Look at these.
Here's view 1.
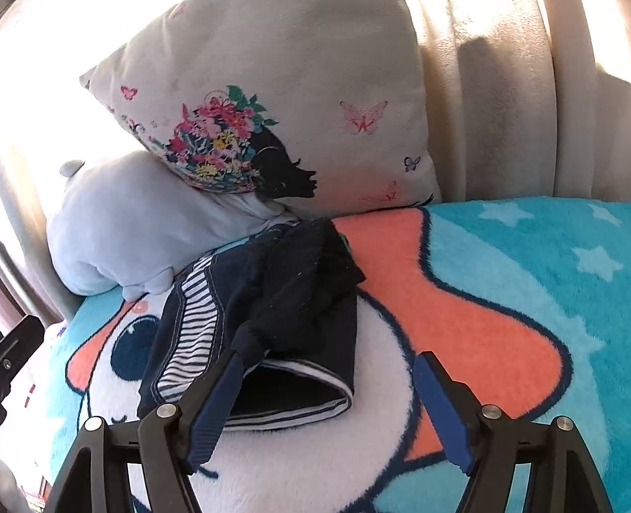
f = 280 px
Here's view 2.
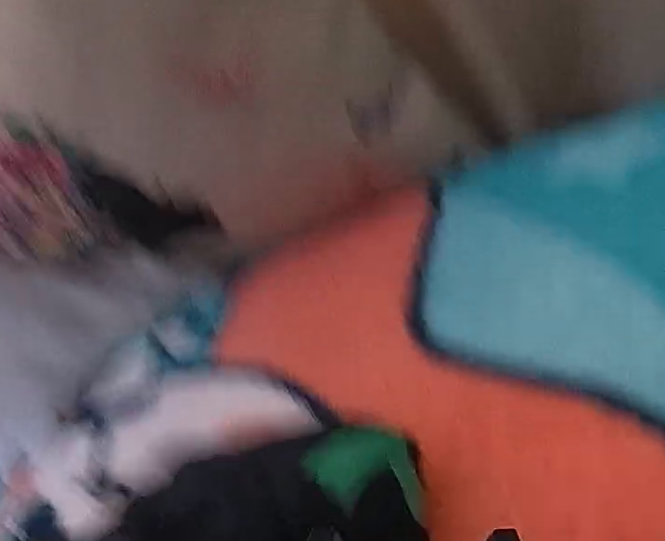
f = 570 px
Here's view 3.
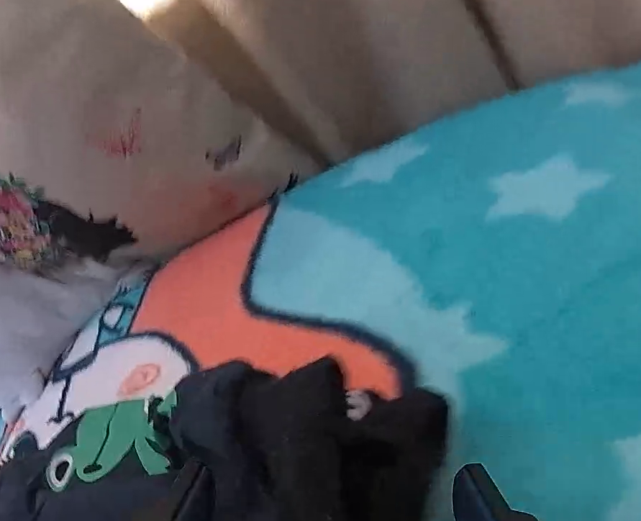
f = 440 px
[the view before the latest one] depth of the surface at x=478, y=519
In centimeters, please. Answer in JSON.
{"result_cm": 16.4}
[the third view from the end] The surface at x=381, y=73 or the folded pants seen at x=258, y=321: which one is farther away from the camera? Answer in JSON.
{"result": "surface at x=381, y=73"}
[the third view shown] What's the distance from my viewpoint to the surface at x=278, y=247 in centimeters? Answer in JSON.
{"result_cm": 29.3}
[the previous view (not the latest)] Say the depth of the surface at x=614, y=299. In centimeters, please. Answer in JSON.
{"result_cm": 19.4}
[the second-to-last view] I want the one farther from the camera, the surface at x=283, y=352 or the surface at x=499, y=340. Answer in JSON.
{"result": "surface at x=283, y=352"}
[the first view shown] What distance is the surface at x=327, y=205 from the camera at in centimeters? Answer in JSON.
{"result_cm": 30.5}
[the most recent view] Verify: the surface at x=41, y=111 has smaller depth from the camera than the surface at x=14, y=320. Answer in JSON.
{"result": true}
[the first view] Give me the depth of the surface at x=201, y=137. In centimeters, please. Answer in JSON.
{"result_cm": 23.2}
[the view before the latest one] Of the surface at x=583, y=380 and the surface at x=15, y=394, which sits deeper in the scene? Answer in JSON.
{"result": "surface at x=15, y=394"}
